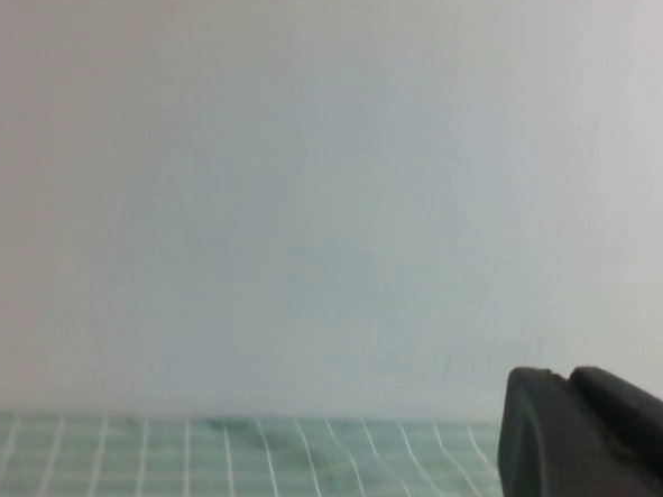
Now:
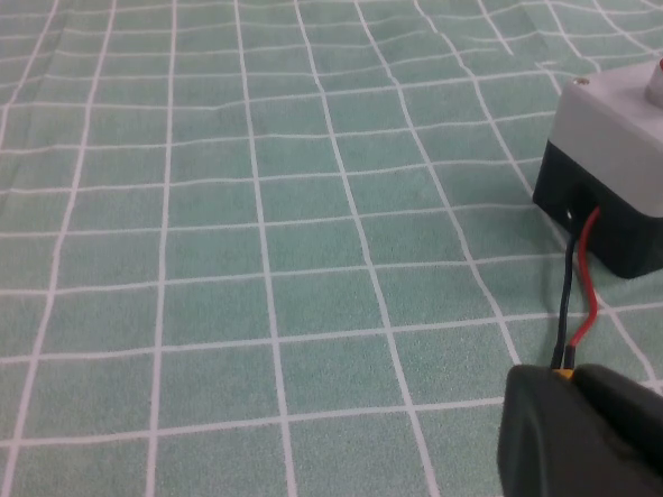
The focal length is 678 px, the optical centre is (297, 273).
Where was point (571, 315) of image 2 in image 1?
out of view
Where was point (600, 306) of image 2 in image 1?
out of view
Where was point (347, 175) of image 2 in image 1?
out of view
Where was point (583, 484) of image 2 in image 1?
on the gripper
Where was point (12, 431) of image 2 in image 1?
out of view
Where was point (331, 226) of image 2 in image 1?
out of view
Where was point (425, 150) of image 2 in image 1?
out of view
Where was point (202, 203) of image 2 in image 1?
out of view
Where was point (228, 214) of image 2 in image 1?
out of view
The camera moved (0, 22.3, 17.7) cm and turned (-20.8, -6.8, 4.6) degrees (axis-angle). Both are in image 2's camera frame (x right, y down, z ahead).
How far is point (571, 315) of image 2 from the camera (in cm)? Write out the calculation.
Match in image 1: out of view, so can't triangulate
Estimated depth ≈ 29.4 cm
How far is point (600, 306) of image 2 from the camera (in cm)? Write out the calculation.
Match in image 1: out of view, so can't triangulate
Estimated depth ≈ 29.7 cm
